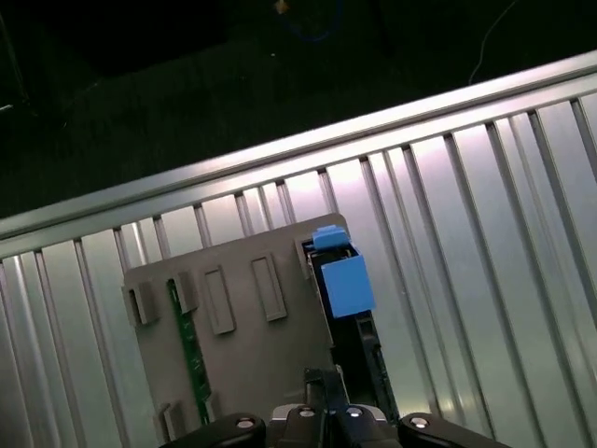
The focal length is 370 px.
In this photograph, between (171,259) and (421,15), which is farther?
(421,15)

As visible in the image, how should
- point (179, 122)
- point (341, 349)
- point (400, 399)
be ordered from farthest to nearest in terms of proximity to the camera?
point (179, 122)
point (400, 399)
point (341, 349)

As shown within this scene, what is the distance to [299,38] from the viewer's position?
3.883 ft

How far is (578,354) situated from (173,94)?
1.209 m

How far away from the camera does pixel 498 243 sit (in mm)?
330

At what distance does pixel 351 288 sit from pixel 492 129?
0.847 ft

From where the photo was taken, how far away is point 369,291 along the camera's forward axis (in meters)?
0.175

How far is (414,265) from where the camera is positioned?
13.05 inches

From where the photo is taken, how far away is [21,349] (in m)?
0.339

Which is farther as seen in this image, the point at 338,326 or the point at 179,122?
the point at 179,122

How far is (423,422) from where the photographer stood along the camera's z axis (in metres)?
0.104

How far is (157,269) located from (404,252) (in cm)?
22.3

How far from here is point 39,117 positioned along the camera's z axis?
47.07 inches

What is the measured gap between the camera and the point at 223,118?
1174mm

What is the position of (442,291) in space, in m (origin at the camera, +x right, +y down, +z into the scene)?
(0.129, 0.057, 0.330)

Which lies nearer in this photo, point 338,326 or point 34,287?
point 338,326

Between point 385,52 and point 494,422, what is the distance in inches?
44.46

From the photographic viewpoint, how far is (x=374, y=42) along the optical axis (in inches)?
46.32

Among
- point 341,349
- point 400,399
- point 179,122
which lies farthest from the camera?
point 179,122

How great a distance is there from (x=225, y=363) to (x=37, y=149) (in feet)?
4.047

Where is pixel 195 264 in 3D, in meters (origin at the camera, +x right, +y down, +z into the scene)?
(-0.092, 0.032, 0.329)

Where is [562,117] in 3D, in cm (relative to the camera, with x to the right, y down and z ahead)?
(24.1, -10.2, 33.3)

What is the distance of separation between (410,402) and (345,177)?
8.22 inches
